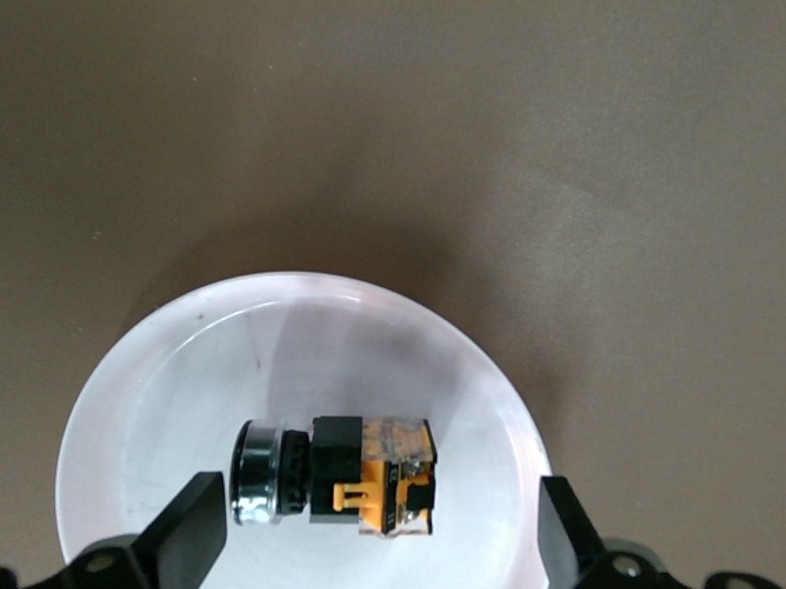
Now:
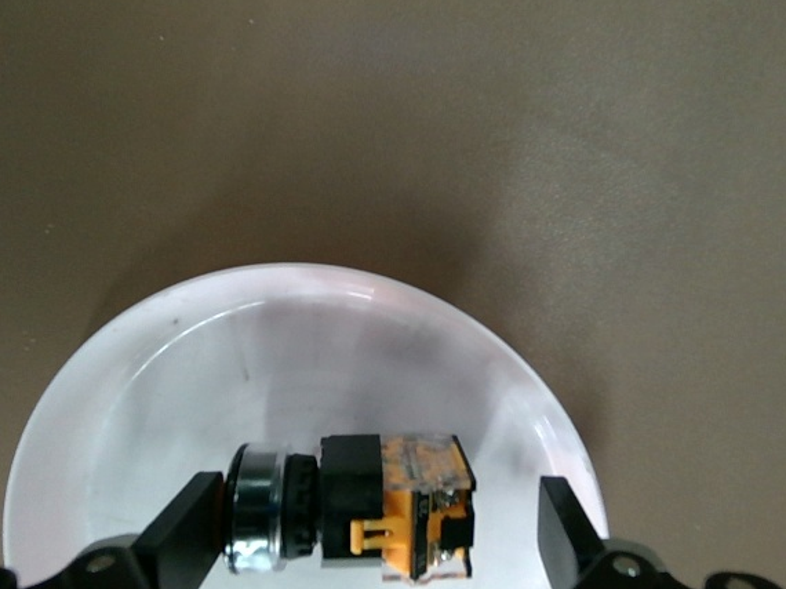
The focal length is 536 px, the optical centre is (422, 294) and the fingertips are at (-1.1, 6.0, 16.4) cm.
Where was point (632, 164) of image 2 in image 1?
[588, 195]
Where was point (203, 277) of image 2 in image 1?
[224, 282]
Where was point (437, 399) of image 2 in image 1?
[414, 386]
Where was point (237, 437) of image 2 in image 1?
[247, 415]
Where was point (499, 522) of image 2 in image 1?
[460, 490]
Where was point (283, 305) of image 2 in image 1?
[290, 305]
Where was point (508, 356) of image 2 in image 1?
[475, 352]
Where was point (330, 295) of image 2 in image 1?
[328, 298]
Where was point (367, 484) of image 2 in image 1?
[348, 456]
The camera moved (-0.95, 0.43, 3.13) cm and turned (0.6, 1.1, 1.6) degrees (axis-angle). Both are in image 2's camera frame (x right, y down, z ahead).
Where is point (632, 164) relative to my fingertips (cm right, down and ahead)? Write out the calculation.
Same point in image 1: (588, 195)
Lens distortion: small
Corrected for the turn = (588, 195) rotated by (-0.6, -1.1, -1.6) degrees = (574, 197)
Disparity in x = 574 - 632 = -58 px
Pixels from centre = 574 - 422 = 152 px
Depth = (focal length × move right - pixels from centre × move ahead) / disparity = (536 × (-0.95) - 152 × 3.13) / (-58) = (-509.2 - 475.76) / (-58) = -984.96 / (-58) = 17.0 cm
Right of the camera = (x - centre x) × depth / focal length = (632 - 422) × 17.0 / 536 = 6.7 cm
Down from the camera = (y - centre y) × depth / focal length = (164 - 294) × 17.0 / 536 = -4.1 cm
Offset = (right, down, depth) - fingertips = (6.7, -4.1, 17.0) - (-1.1, 6.0, 16.4) = (7.8, -10.1, 0.6) cm
Between the fingers? no
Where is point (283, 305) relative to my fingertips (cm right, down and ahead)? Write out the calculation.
Same point in image 1: (290, 305)
Lens distortion: small, but the shift is too small to rely on once the turn is undone
Depth ≈ 16.4 cm
Right of the camera = (x - centre x) × depth / focal length = (283 - 422) × 16.4 / 536 = -4.3 cm
Down from the camera = (y - centre y) × depth / focal length = (305 - 294) × 16.4 / 536 = 0.3 cm
Offset = (right, down, depth) - fingertips = (-4.3, 0.3, 16.4) - (-1.1, 6.0, 16.4) = (-3.2, -5.7, 0.0) cm
Between the fingers? no
